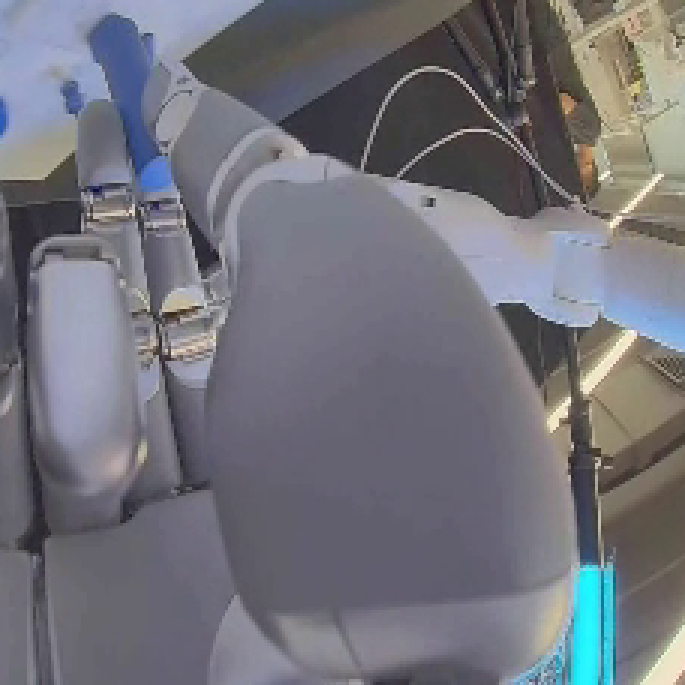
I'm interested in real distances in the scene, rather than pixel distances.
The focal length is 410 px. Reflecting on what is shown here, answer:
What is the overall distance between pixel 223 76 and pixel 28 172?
217 millimetres

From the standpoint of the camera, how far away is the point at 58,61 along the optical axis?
0.600ft

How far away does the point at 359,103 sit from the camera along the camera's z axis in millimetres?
660

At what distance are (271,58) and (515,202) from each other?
486 mm

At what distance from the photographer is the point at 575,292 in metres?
0.444

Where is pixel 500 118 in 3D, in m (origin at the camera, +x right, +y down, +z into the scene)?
(0.296, -0.304, 0.663)

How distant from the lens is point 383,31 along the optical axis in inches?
19.77

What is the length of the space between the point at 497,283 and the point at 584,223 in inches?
5.81

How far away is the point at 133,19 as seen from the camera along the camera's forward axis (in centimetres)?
19.0

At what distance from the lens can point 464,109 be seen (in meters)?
0.664

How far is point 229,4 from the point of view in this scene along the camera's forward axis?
242 millimetres

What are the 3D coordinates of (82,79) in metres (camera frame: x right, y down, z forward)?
(-0.179, -0.144, 0.215)

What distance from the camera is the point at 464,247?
380mm

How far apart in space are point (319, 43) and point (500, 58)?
41.2 centimetres

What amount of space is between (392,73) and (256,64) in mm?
343

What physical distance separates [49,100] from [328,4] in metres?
0.270

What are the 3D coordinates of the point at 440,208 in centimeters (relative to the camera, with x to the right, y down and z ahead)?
(9.2, -9.5, 36.2)

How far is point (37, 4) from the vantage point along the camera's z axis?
0.434 feet
